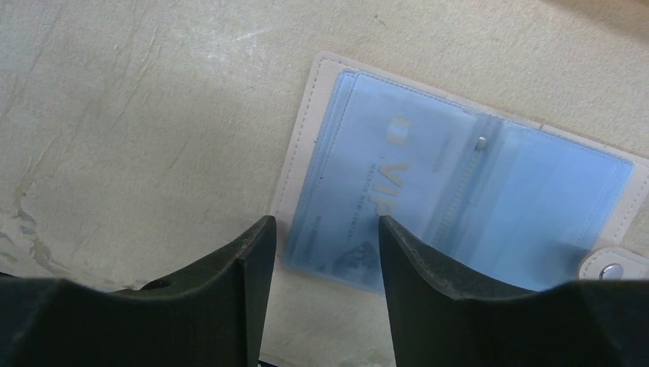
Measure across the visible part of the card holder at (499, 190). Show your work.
Real size ≈ 14.2 cm
Opposite edges: (309, 163), (593, 248)
Apparent size = √((593 - 309)² + (248 - 163)²) = 296 px
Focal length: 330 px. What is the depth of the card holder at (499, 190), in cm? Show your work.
Distance = focal length × real size / apparent size = 330 × 14.2 / 296 = 15.8 cm
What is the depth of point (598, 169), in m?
0.148
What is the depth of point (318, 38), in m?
0.142
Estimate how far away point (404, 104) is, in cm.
14.6
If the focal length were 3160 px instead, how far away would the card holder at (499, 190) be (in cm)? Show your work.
Distance = focal length × real size / apparent size = 3160 × 14.2 / 296 = 151.6 cm
